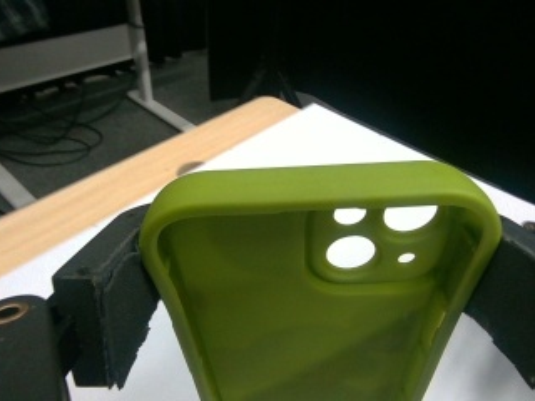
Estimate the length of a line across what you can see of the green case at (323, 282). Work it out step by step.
Real span ~ 7.3 cm
Edges: (157, 287), (476, 278)
Span in pixels = sqrt((476 - 157)**2 + (287 - 278)**2) = 319 px
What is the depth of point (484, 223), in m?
0.075
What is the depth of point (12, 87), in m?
1.359
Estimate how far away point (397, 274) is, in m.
0.094
